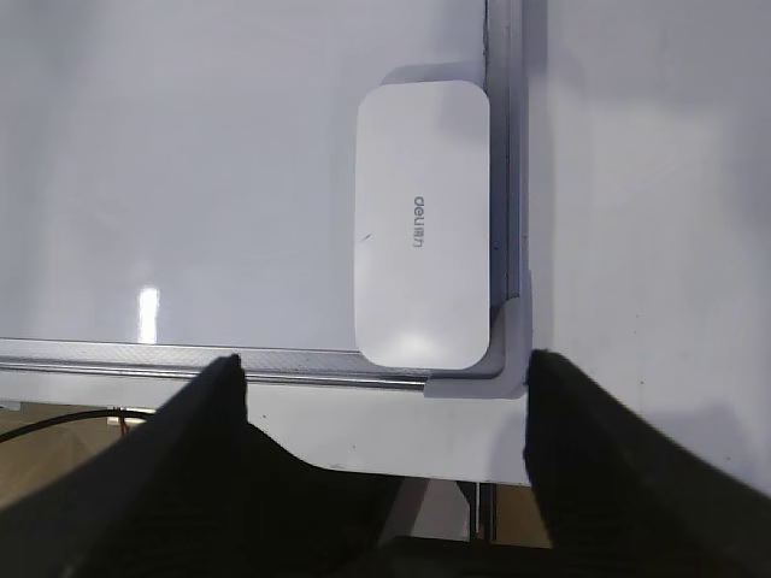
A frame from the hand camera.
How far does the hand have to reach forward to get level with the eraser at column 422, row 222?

6.0 inches.

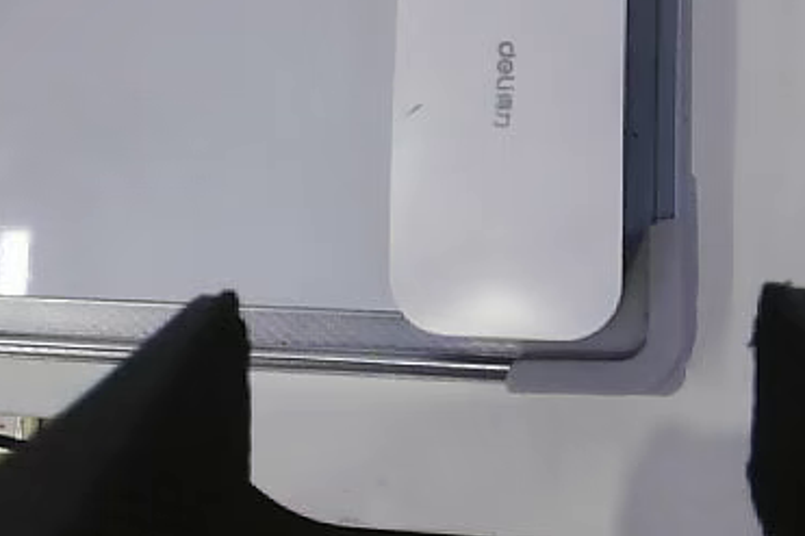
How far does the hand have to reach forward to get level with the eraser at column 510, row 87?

6.4 inches.

